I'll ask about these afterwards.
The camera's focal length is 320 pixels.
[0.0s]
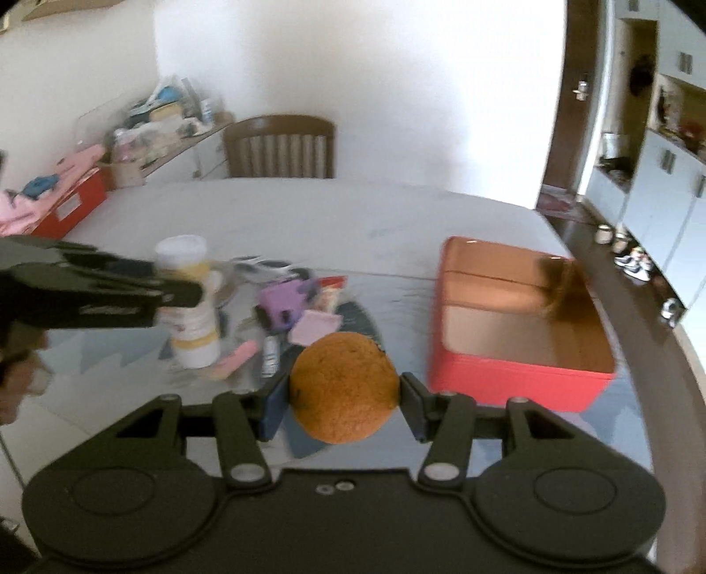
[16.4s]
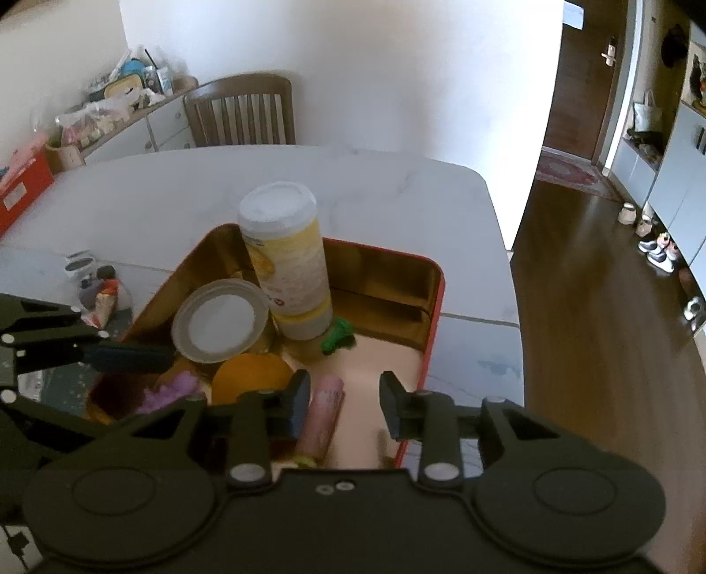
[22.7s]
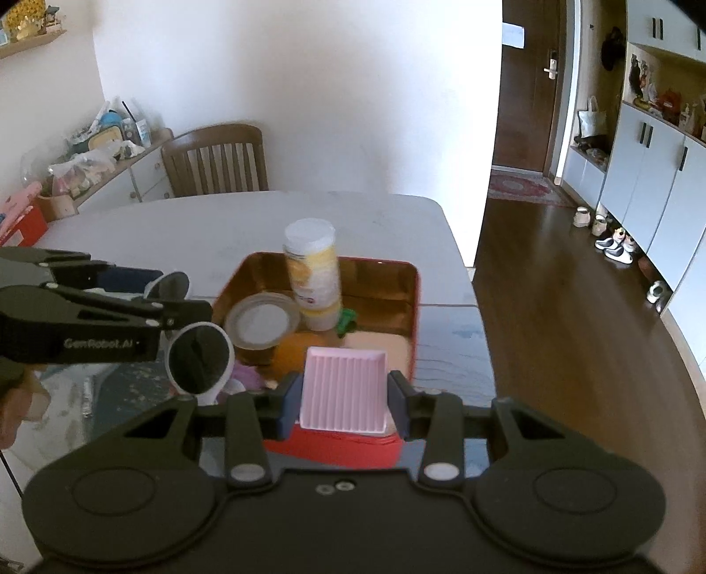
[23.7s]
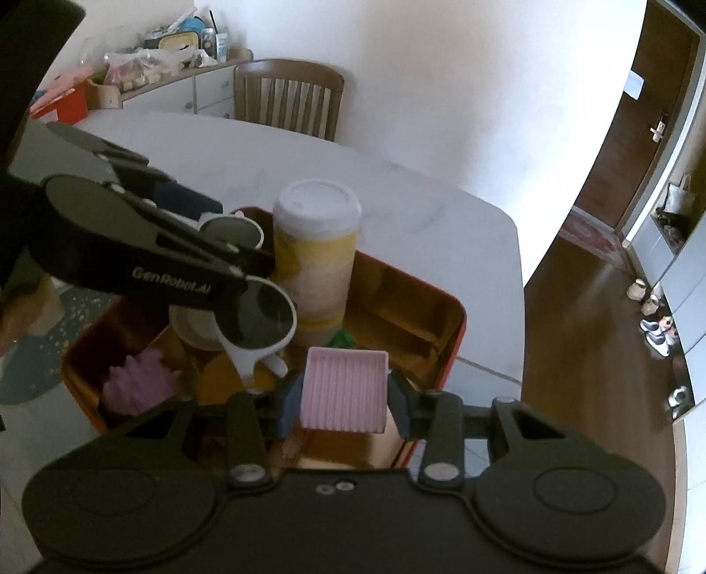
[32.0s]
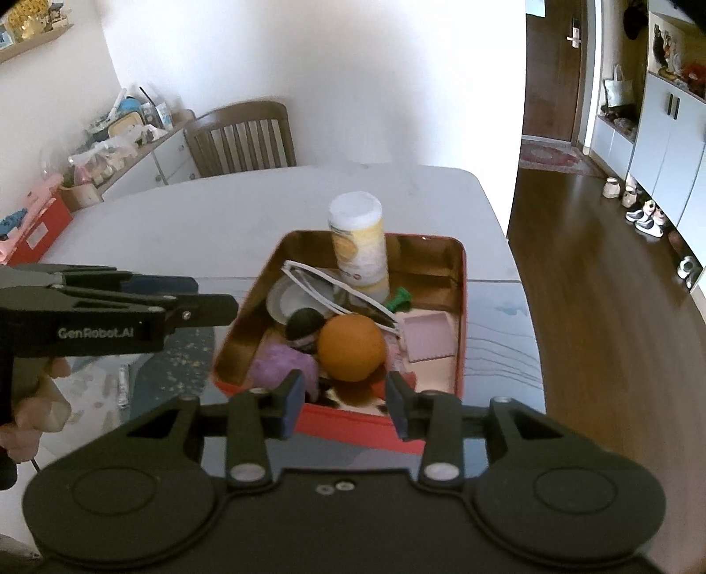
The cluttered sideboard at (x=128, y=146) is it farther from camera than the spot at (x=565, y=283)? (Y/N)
N

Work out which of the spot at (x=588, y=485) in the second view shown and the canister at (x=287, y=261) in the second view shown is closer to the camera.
Looks like the spot at (x=588, y=485) in the second view shown.

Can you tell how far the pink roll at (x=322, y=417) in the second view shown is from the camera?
The camera is 189 mm from the pink roll at (x=322, y=417) in the second view shown.

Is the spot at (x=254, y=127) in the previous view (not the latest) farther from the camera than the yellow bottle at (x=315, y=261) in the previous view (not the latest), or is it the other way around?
The spot at (x=254, y=127) in the previous view (not the latest) is more distant.

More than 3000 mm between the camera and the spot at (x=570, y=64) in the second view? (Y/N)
N

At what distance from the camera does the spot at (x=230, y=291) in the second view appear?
About 245 mm.

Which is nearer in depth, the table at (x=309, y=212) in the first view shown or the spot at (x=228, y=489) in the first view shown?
It's the spot at (x=228, y=489) in the first view shown.

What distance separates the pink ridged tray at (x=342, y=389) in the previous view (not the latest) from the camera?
About 144 mm from the camera.

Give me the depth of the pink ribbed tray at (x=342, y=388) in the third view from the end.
Somewhere near 145 mm.

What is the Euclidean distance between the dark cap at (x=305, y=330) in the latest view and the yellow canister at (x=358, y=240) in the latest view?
Roughly 85 mm.

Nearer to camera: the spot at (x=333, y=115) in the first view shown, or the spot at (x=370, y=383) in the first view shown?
It's the spot at (x=370, y=383) in the first view shown.

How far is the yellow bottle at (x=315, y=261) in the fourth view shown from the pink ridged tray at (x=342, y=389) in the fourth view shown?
I get 65 mm.

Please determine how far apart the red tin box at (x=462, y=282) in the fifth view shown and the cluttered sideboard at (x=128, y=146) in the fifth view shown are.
My estimate is 1135 mm.

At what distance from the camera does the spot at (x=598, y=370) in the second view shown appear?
Roughly 982 mm.

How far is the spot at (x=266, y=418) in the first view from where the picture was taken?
97 mm or so.

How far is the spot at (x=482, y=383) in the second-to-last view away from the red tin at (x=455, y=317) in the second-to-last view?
Approximately 73 mm.

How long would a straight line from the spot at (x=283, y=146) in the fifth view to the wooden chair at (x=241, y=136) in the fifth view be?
My estimate is 203 mm.

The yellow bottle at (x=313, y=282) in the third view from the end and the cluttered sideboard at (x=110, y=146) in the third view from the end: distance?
Looks like 1158 mm.

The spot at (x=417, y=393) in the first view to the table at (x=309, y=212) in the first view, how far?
Roughly 482 mm in a straight line.

